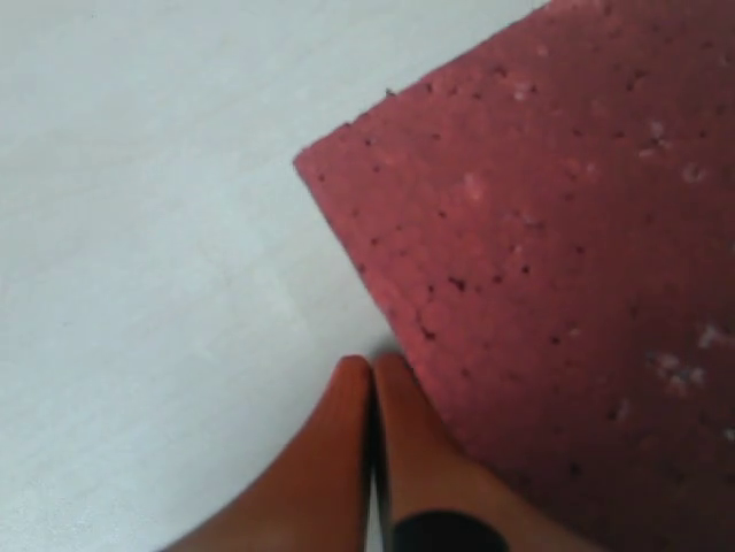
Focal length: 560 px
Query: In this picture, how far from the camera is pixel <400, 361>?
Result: Roughly 0.111 meters
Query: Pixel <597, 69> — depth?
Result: Roughly 0.092 meters
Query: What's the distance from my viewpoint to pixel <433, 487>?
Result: Roughly 0.071 meters
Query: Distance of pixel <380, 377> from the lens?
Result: Roughly 0.104 meters
